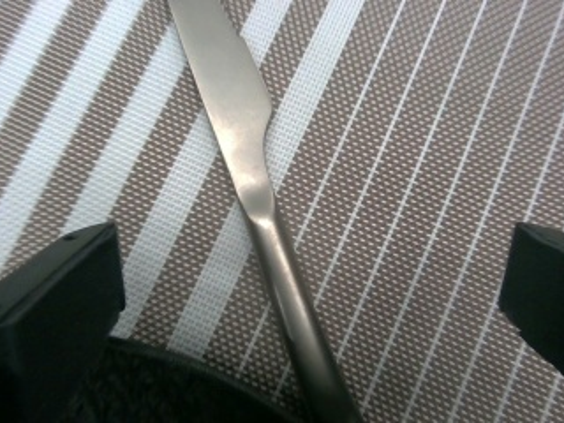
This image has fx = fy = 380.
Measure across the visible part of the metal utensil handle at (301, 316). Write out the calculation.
True size ≈ 1.1 cm
Endpoints: (280, 325), (314, 312)
Size in pixels = sqrt((314 - 280)^2 + (325 - 312)^2) = 36 px
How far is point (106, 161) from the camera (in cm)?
12.2
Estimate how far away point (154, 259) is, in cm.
11.8
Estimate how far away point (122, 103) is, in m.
0.124
